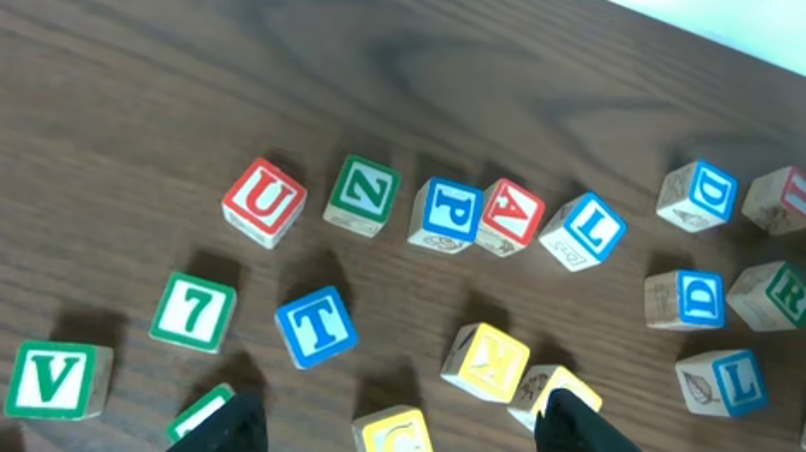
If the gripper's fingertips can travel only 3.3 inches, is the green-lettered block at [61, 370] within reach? No
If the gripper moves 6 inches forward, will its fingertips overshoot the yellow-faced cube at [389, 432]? Yes
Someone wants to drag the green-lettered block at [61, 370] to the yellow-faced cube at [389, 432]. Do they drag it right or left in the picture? right
